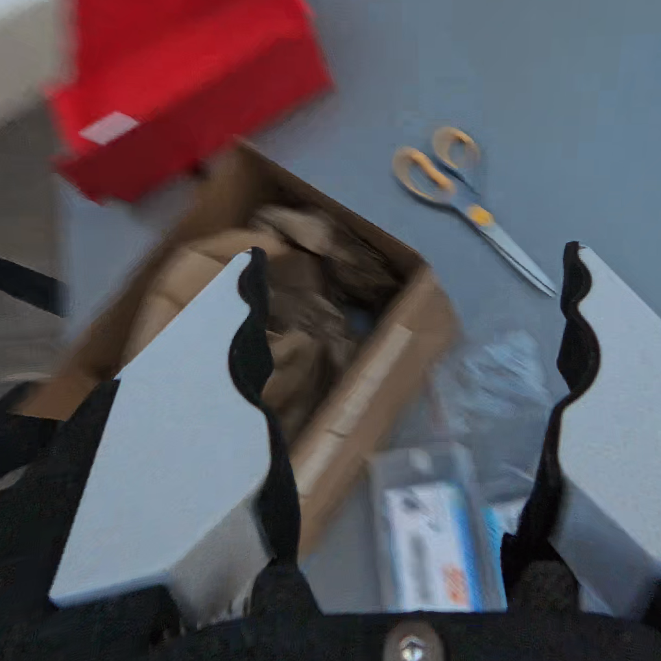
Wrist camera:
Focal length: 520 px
How much distance separates the camera from the spot at pixel (529, 189)?
=> Approx. 467 millimetres
In this image, which is closer: the spot at pixel (535, 560) or the spot at pixel (69, 481)?
=> The spot at pixel (69, 481)
camera to the spot at pixel (421, 514) distance pls
=> Approx. 421 millimetres
Given the spot at pixel (561, 515) and the spot at pixel (215, 405), return the one closer to the camera.
=> The spot at pixel (561, 515)
